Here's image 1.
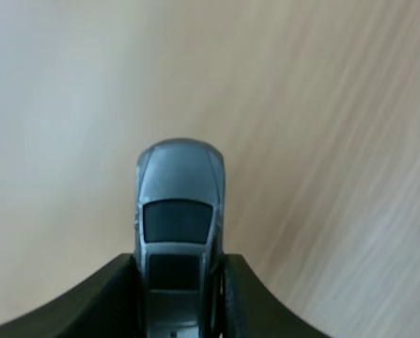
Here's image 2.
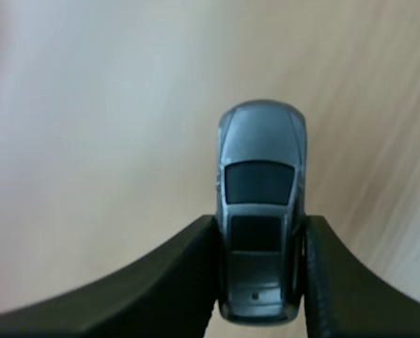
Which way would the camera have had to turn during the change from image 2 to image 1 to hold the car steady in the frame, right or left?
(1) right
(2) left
2
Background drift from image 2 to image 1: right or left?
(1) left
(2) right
1
